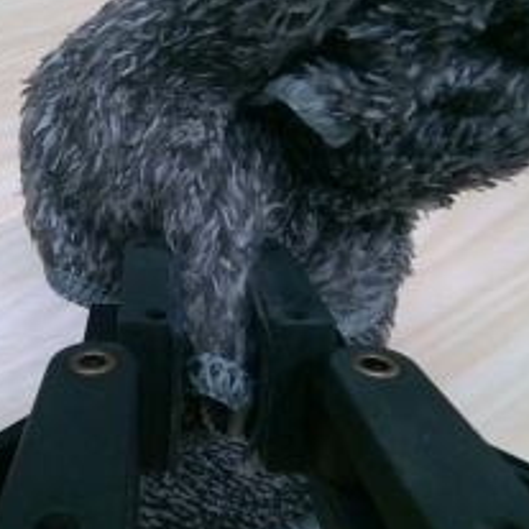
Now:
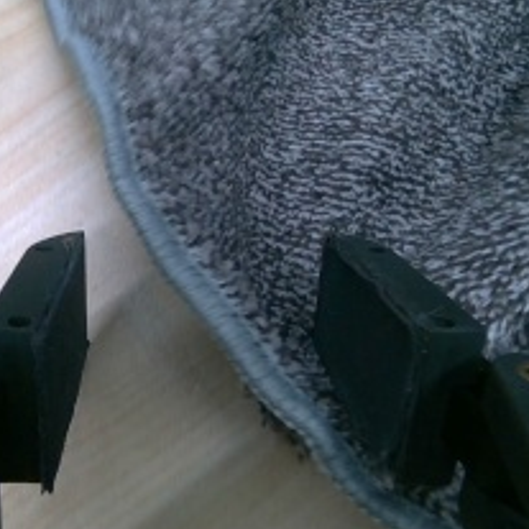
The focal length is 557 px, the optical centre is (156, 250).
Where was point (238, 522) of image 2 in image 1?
out of view
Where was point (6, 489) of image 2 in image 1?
out of view
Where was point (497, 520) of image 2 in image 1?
on the gripper
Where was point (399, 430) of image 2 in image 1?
on the gripper
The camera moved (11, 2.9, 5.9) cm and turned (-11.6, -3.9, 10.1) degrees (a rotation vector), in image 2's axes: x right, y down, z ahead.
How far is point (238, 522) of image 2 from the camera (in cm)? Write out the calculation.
Match in image 1: out of view, so can't triangulate
Depth by eye ≈ 10.0 cm
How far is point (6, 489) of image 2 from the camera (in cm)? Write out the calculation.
Match in image 1: out of view, so can't triangulate
Depth by eye ≈ 10.5 cm
